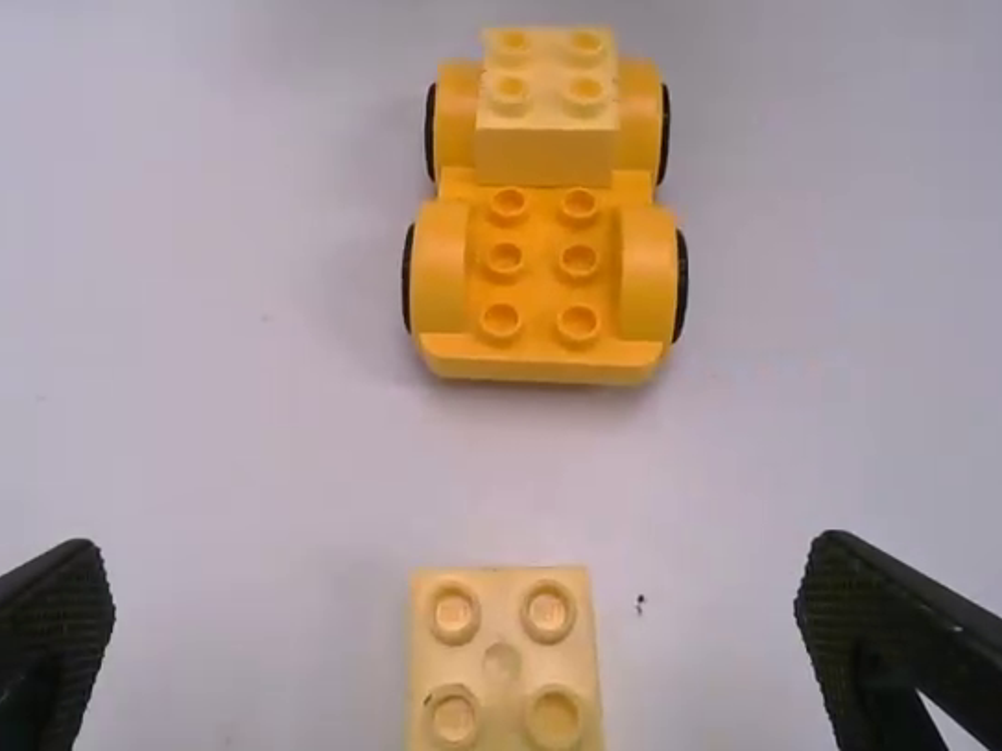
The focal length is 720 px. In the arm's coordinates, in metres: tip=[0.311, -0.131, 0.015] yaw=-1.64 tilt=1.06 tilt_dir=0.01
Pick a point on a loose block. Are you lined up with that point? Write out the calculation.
Loose block: pixel (504, 657)
Spot straight below the gripper: (483, 626)
Gap right in the image ≈ 0.003 m
Gap up in the image ≈ -0.005 m
Image right, in the arm's axes = (cos(yaw), sin(yaw)) = (cos(-1.64), sin(-1.64)) = (-0.069, -0.998)
Image up, in the arm's axes = (-sin(yaw), cos(yaw)) = (0.998, -0.069)
Move = gap right × image right + gap up × image up = 0.003 × (-0.069, -0.998) + (-0.005) × (0.998, -0.069) = (-0.005, -0.003) m
Target = tip + move = (0.311, -0.131) + (-0.005, -0.003) = (0.306, -0.134) m
Length of the move = √((-0.005)² + (-0.003)²) = 0.006 m
Lined up (within 0.02 m)? 0.006 < 0.02, so yes
